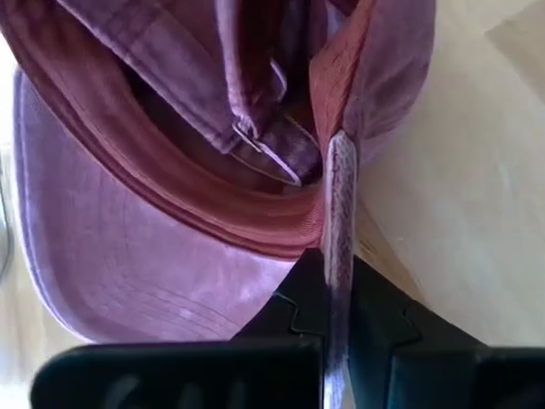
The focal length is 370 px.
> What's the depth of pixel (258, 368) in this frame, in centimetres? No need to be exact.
3 cm
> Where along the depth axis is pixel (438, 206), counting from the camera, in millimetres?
151 mm
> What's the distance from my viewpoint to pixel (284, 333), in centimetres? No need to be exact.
6 cm
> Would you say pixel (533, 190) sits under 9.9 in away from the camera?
yes
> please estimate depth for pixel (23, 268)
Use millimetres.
286 mm
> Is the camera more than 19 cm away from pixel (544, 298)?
no
